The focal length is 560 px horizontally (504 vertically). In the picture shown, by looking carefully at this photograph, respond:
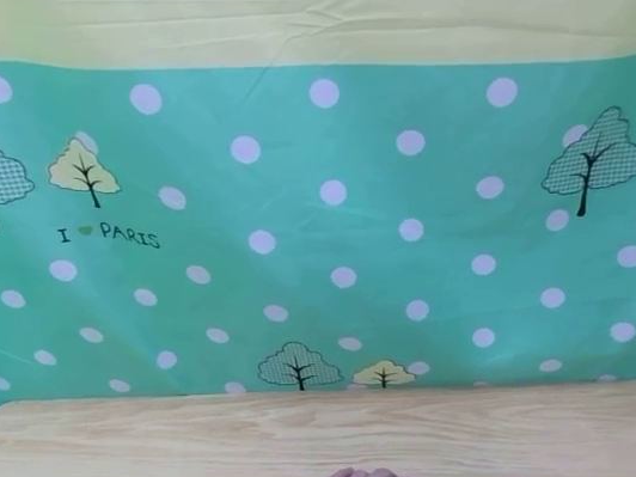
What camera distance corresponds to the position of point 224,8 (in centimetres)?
47.9

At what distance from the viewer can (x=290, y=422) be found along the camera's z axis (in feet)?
2.096

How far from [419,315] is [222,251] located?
231 millimetres

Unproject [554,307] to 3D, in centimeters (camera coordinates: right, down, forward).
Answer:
(26.6, 8.7, 62.6)

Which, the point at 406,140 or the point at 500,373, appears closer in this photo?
the point at 406,140

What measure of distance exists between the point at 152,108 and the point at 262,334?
296 mm

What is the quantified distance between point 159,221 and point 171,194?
43 mm

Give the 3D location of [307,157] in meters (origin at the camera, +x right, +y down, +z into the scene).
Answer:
(-0.011, -0.084, 0.537)

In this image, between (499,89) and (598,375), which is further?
(598,375)

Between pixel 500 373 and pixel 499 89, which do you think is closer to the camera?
pixel 499 89

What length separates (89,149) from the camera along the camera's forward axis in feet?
1.785

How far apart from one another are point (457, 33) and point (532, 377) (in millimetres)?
446

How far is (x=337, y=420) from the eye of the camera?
64.0cm

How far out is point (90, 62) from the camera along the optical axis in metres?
0.481

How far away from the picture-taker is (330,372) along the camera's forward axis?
674mm

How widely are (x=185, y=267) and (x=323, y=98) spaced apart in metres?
0.239

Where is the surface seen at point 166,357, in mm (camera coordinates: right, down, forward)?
(-189, 164, 677)

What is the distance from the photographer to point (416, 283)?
60.7 centimetres

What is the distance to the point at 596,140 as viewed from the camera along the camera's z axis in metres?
0.553

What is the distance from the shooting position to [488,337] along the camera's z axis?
642 mm

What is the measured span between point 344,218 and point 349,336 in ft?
0.528
